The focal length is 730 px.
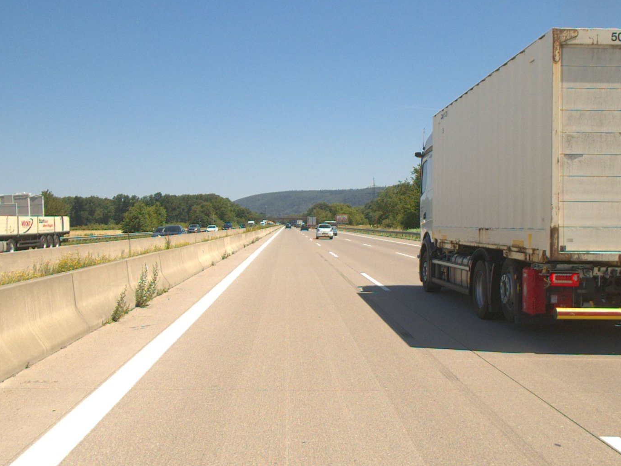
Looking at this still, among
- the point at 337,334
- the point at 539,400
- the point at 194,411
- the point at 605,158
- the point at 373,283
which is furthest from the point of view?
the point at 373,283

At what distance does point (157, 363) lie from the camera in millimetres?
8012

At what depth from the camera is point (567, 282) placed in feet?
29.1

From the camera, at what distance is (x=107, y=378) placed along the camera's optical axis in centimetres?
719

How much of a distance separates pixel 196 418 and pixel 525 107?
21.2 ft

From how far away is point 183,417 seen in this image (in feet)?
19.1

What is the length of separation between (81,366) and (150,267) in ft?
25.7

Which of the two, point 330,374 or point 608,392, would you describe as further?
point 330,374

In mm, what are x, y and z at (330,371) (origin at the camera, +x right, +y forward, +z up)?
(205, 7567, -1358)

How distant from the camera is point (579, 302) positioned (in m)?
8.87

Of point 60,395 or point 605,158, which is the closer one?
point 60,395

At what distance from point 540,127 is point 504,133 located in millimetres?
1603

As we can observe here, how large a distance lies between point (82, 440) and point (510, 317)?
7326 mm

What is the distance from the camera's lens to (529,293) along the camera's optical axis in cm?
1005

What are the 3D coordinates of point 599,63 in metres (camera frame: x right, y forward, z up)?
(3.07, 7.78, 1.71)

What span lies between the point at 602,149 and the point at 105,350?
606 cm

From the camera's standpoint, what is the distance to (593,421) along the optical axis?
585cm

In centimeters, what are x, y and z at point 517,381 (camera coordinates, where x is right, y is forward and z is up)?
(205, 730, -140)

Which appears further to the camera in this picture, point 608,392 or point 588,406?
point 608,392

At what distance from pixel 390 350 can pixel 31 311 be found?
4.25 meters

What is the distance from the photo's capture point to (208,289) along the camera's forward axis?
55.3ft

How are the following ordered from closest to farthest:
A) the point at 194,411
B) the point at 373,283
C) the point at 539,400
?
the point at 194,411
the point at 539,400
the point at 373,283

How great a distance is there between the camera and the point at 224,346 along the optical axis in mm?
9169
